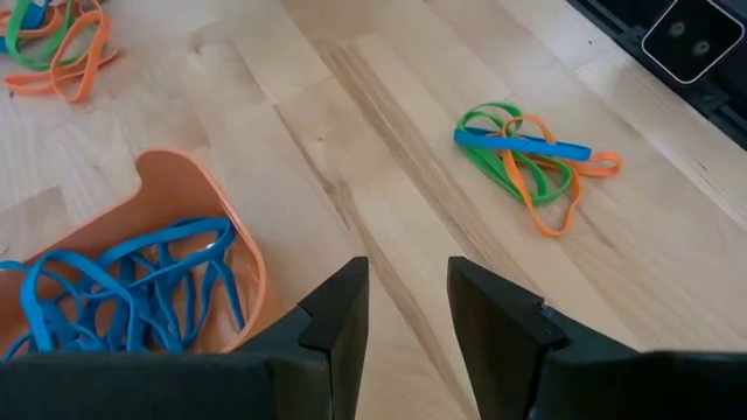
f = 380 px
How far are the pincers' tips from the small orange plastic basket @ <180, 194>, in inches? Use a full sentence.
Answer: The gap from the gripper tips to the small orange plastic basket @ <180, 194> is around 5.6 inches.
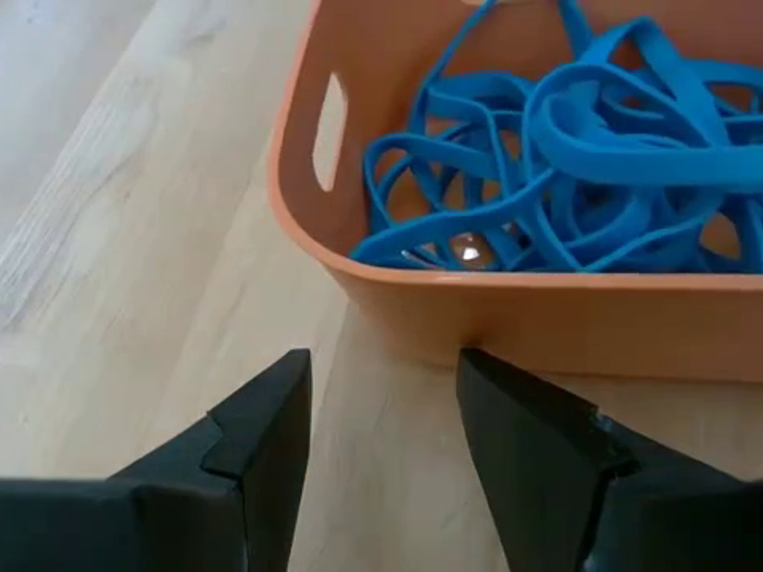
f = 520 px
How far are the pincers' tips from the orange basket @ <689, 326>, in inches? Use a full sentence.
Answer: The gap from the gripper tips to the orange basket @ <689, 326> is around 2.2 inches.
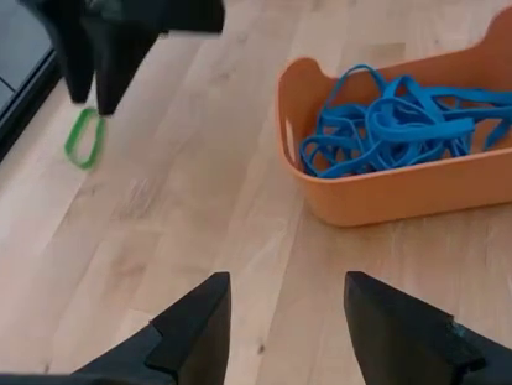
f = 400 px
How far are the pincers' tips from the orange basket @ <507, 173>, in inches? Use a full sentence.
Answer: The gap from the gripper tips to the orange basket @ <507, 173> is around 5.6 inches.
